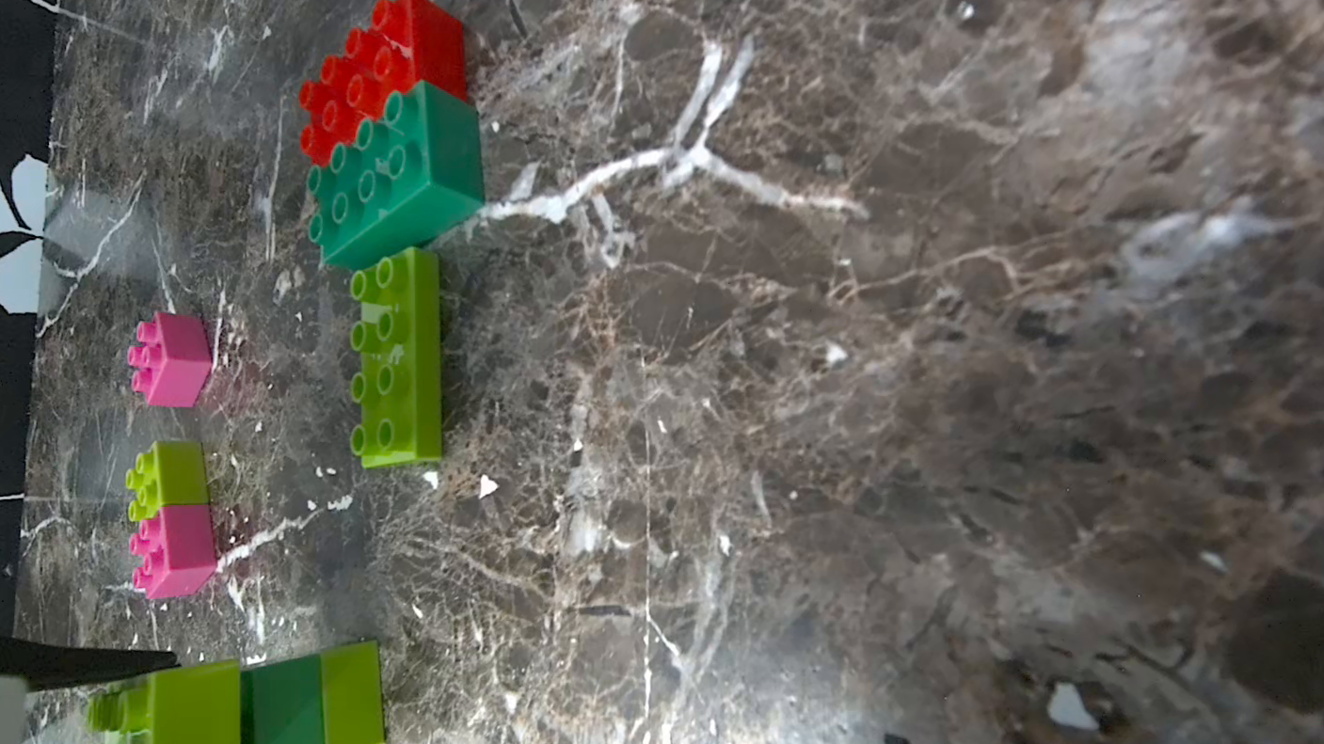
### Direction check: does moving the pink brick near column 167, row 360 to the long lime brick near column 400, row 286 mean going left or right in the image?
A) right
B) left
A) right

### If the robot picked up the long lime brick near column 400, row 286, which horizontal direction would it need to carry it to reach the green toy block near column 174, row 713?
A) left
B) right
A) left

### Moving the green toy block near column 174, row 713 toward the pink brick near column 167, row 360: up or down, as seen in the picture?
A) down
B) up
B) up

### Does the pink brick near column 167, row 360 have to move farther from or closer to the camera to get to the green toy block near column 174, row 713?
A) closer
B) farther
A) closer

